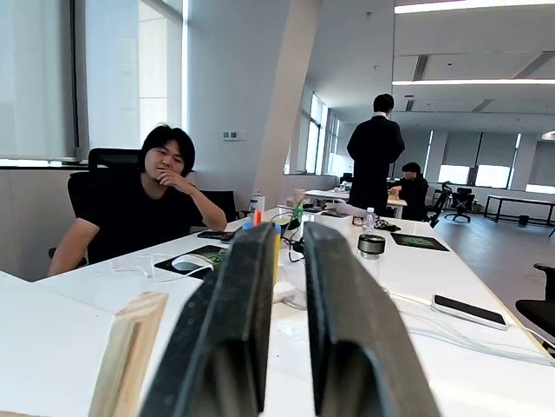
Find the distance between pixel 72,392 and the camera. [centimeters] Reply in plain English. Pixel 72,392 appears at a camera distance of 36.0 centimeters.
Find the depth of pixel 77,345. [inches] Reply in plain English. The distance between the lens and pixel 77,345 is 17.8 inches.
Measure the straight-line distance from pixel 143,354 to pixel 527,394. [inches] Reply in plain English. Pixel 527,394 lies at a distance from pixel 143,354 of about 23.0 inches.
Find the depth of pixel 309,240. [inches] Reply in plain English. The range from the camera to pixel 309,240 is 3.2 inches.
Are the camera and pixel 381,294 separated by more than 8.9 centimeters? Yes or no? no
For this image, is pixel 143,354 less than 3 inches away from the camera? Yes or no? no
